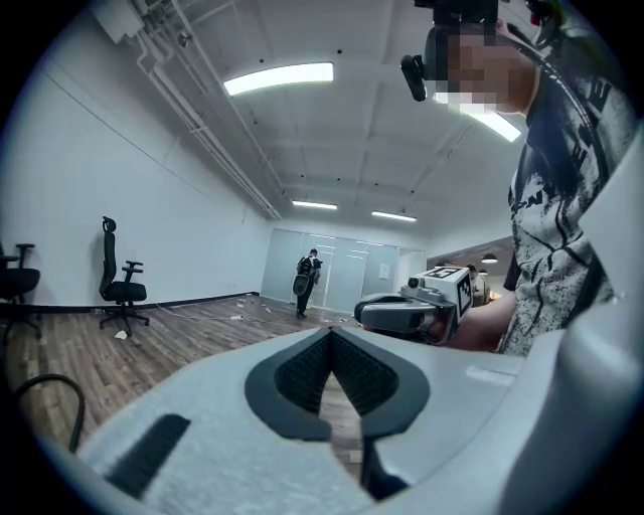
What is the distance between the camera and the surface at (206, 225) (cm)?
264.8 cm.

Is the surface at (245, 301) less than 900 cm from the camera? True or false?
True.

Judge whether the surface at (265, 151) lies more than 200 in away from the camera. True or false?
False.

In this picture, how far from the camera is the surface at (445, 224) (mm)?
3962 mm.

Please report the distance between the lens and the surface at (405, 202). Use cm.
420.8 cm.

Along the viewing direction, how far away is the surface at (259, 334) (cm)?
203.9 cm.

